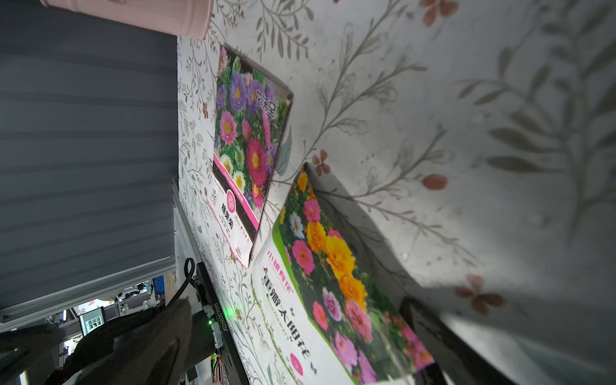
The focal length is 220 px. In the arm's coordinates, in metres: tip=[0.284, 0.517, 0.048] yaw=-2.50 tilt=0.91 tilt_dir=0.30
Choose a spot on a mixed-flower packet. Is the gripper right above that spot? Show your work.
Mixed-flower packet: at (253, 98)
Going straight down, the gripper lands at: (338, 287)
Gap right in the picture: about -0.091 m
Gap up in the picture: about 0.098 m
Picture right, in the arm's axes = (cos(yaw), sin(yaw)) = (cos(-2.50), sin(-2.50)) = (-0.801, -0.598)
Picture up, in the arm's axes = (-sin(yaw), cos(yaw)) = (0.598, -0.801)
Move = gap right * picture right + gap up * picture up = -0.091 * (-0.801, -0.598) + 0.098 * (0.598, -0.801) = (0.131, -0.024) m
Target = tip + move = (0.284, 0.517) + (0.131, -0.024) = (0.415, 0.493) m
Length of the move = sqrt(0.131^2 + (-0.024)^2) = 0.133 m
Lined up (within 0.02 m)? 0.133 >= 0.02, so no
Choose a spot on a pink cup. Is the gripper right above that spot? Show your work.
Pink cup: at (180, 18)
Going straight down, the gripper lands at: (338, 287)
Gap right in the picture: about -0.176 m
Gap up in the picture: about 0.171 m
Picture right, in the arm's axes = (cos(yaw), sin(yaw)) = (cos(-2.50), sin(-2.50)) = (-0.801, -0.598)
Picture up, in the arm's axes = (-sin(yaw), cos(yaw)) = (0.598, -0.801)
Move = gap right * picture right + gap up * picture up = -0.176 * (-0.801, -0.598) + 0.171 * (0.598, -0.801) = (0.243, -0.032) m
Target = tip + move = (0.284, 0.517) + (0.243, -0.032) = (0.527, 0.485) m
Length of the move = sqrt(0.243^2 + (-0.032)^2) = 0.245 m
Lined up (within 0.02 m)? 0.245 >= 0.02, so no
